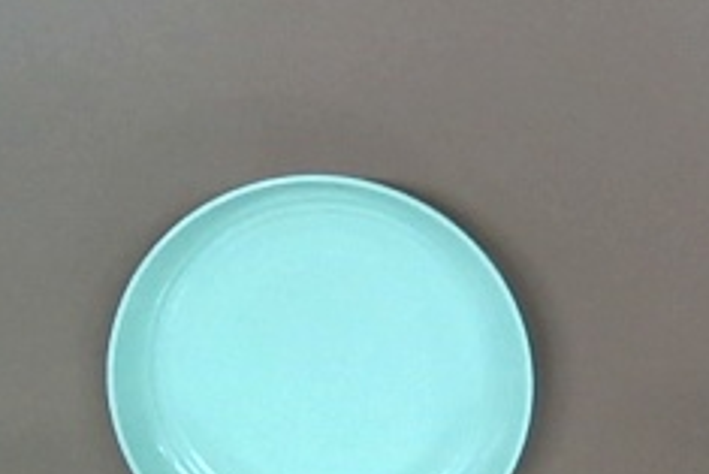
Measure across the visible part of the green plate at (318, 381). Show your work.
Actual span ≈ 20.1 cm
Edges: (107, 380), (535, 380)
Span in pixels = 535 - 107 = 428 px
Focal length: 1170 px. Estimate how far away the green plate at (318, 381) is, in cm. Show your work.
Distance = focal length × actual span / span in pixels = 1170 × 20.1 / 428 = 54.9 cm
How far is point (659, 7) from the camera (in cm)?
54.2
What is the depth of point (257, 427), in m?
0.569
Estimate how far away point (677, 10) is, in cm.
54.2
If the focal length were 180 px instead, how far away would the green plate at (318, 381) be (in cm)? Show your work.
Distance = focal length × actual span / span in pixels = 180 × 20.1 / 428 = 8.5 cm
